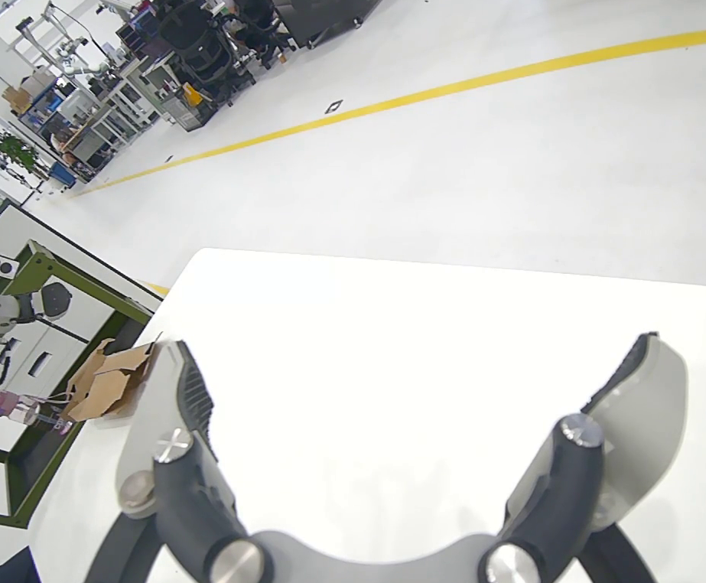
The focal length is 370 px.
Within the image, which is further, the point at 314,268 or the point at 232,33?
the point at 232,33

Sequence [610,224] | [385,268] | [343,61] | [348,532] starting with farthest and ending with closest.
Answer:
[343,61] > [610,224] > [385,268] > [348,532]

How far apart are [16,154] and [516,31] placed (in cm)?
594.1

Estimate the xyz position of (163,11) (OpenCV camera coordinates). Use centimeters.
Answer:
(-167.9, -247.0, 332.4)

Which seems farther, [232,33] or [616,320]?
[232,33]

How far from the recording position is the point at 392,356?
37.4 centimetres

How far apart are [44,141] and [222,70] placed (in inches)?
117.02

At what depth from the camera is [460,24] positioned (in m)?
2.286

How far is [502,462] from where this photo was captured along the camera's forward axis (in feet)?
0.852

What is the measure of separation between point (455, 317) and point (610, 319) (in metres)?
0.137

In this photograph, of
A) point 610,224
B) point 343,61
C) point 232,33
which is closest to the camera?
point 610,224

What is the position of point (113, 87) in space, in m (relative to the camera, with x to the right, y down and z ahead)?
(-2.994, -2.551, 4.764)

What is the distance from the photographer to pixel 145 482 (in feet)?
0.263

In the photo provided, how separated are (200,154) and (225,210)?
135.7 cm

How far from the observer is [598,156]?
1.124 m

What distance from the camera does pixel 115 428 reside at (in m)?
0.585

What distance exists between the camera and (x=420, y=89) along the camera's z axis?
2.063m

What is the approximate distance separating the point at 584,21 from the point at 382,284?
6.667ft

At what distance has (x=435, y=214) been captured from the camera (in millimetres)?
1404

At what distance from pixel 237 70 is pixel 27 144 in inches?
126.16

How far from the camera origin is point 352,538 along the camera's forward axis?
29.4 cm

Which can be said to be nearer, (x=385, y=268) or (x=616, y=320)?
(x=616, y=320)

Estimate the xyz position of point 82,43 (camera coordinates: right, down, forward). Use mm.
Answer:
(-3407, -3129, 4745)
